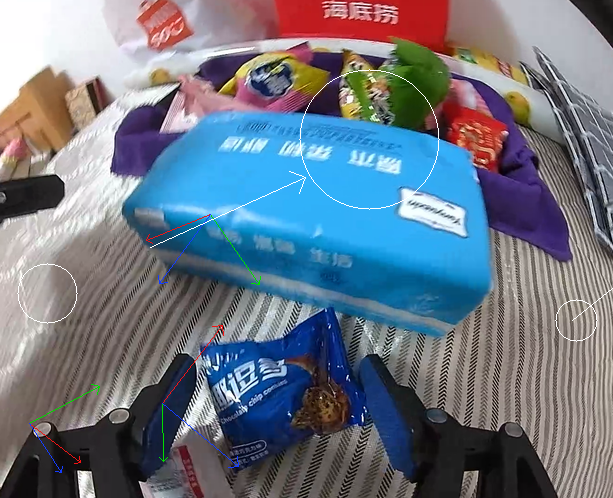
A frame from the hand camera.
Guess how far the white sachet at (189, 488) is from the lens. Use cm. 7.3
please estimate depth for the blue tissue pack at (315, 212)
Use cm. 9.7
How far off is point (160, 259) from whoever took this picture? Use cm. 14.6
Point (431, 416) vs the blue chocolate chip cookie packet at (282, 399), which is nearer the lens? point (431, 416)
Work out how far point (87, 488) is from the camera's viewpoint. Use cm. 7.6
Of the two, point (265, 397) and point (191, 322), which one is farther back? point (191, 322)
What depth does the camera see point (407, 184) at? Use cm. 10.2
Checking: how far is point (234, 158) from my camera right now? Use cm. 11.6
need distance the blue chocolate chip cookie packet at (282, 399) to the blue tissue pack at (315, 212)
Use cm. 7.0
